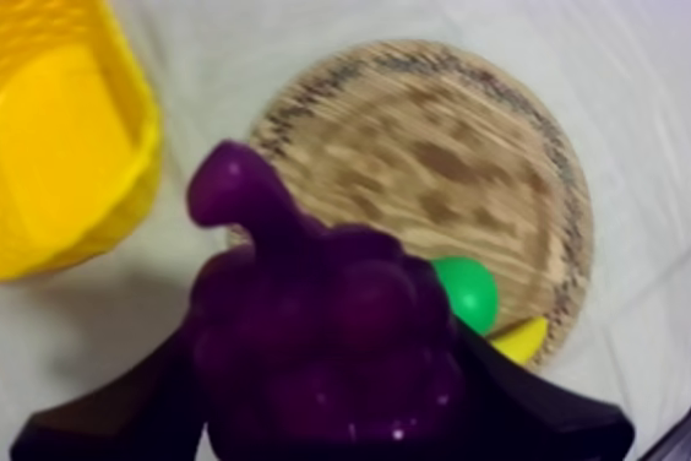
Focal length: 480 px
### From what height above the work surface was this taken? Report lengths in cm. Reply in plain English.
It's 38.0 centimetres up.

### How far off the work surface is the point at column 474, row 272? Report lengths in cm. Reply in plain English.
It's 5.6 centimetres up.

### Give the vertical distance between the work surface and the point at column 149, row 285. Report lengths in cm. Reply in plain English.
Its height is 0.0 centimetres.

